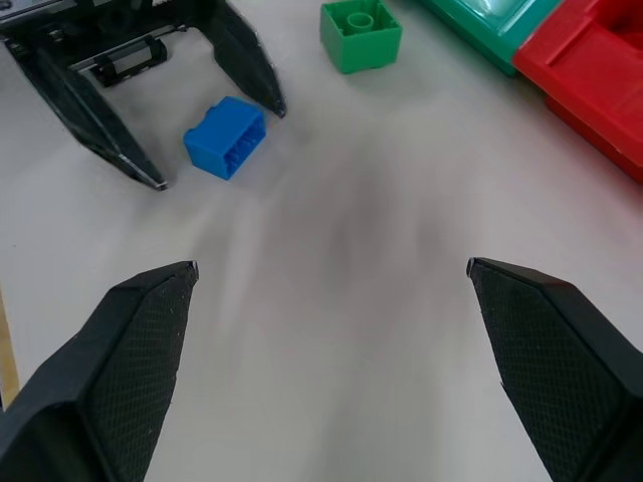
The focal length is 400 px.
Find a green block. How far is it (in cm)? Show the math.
Location: (360, 32)
Edges: (322, 41), (401, 28)
Size in the image = √((401 - 322)² + (41 - 28)²) = 80 px
Physical size ≈ 4.1 cm
Depth = focal length × physical size / size in the image = 400 × 4.1 / 80 = 20.5 cm
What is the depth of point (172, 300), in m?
0.084
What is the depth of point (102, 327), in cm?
6.4
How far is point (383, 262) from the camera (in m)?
0.151
